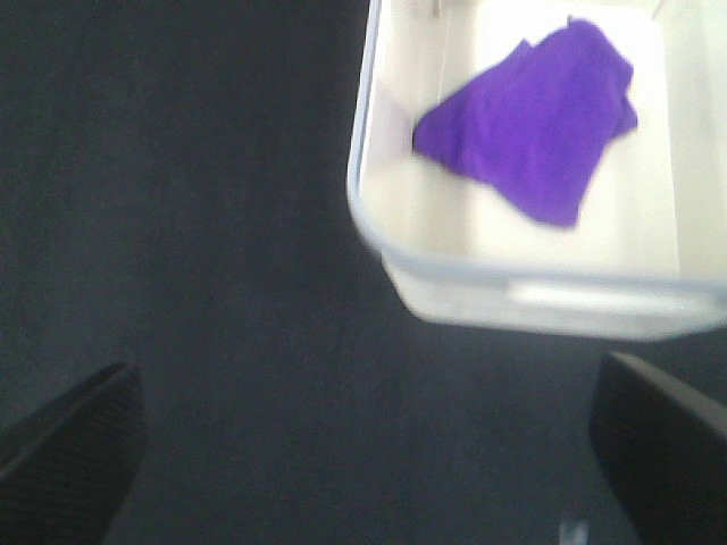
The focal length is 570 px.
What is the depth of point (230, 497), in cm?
41.8
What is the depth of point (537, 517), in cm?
40.1
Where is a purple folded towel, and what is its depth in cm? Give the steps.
Pixel: (534, 120)
Edge pixels: (489, 184), (589, 21)
Size in the image = √((589 - 489)² + (184 - 21)²) = 191 px
Physical size ≈ 16.6 cm
Distance from the camera = focal length × physical size / size in the image = 570 × 16.6 / 191 = 49.5 cm
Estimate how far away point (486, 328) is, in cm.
44.5
